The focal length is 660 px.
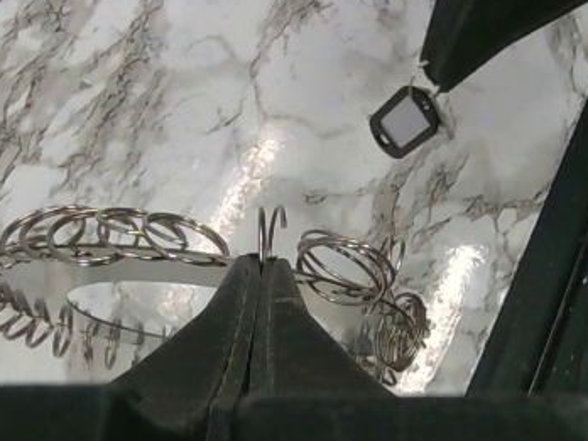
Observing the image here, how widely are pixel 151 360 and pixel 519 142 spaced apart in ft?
1.224

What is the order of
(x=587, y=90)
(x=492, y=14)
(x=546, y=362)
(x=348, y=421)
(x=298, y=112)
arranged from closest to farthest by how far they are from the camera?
(x=348, y=421) → (x=492, y=14) → (x=546, y=362) → (x=298, y=112) → (x=587, y=90)

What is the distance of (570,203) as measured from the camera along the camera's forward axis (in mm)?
410

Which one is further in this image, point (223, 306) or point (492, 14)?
point (492, 14)

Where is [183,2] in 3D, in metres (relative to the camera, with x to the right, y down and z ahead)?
(-0.071, -0.140, 0.416)

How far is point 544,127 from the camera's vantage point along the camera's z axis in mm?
425

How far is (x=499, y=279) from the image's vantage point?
38.4 cm

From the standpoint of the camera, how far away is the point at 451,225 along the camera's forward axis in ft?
1.283

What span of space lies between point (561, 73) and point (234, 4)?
0.736 feet

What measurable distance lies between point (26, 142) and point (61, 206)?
0.147ft

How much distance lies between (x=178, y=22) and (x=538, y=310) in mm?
278

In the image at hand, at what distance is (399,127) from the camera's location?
253 mm

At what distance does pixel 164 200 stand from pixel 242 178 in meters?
0.046

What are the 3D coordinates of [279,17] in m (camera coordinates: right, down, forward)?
(-0.009, -0.132, 0.423)

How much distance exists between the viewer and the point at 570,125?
1.405 feet

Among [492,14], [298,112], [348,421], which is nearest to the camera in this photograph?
[348,421]

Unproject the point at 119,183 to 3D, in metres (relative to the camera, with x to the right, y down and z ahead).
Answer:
(-0.098, -0.021, 0.369)

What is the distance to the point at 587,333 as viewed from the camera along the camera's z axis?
38.2cm

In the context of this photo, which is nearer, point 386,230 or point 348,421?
point 348,421

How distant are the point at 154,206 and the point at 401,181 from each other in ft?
0.476

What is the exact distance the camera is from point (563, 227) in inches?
15.91

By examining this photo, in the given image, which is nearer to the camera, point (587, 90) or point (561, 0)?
point (561, 0)

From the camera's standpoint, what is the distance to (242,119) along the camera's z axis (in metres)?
0.394
